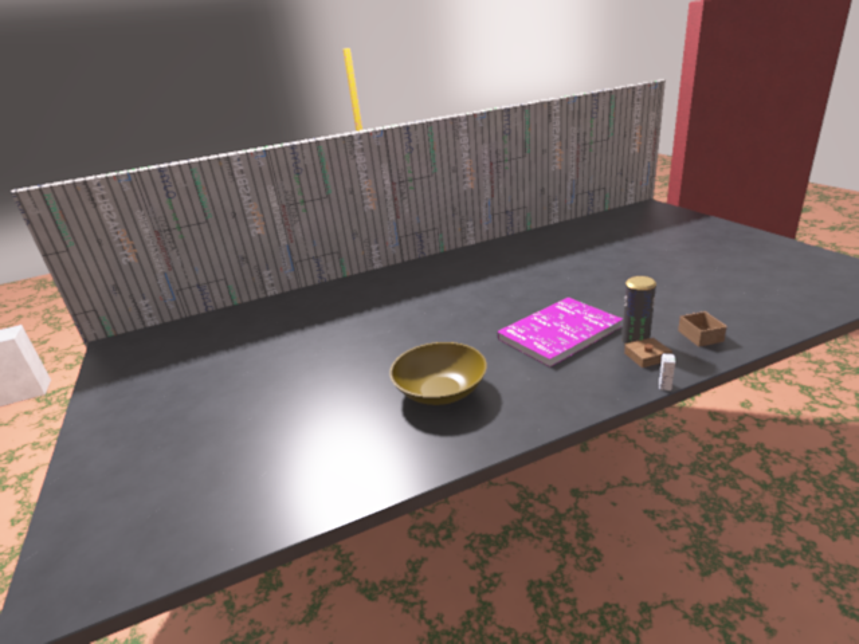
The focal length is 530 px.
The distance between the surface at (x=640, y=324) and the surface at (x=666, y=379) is 141 mm.
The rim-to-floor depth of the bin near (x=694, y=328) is 32 mm.
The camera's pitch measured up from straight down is 62 degrees.
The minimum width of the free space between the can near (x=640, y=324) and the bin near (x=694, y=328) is 73 mm.
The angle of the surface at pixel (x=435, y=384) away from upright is 90 degrees.
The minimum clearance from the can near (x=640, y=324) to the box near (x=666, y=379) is 112 mm.
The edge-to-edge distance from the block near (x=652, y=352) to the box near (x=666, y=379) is 50 mm.
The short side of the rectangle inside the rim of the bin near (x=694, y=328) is 51 mm.
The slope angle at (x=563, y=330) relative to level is 0 degrees.
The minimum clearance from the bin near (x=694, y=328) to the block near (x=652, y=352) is 74 mm.
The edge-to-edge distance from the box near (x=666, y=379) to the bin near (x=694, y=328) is 144 mm.
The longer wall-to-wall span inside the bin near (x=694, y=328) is 63 mm.
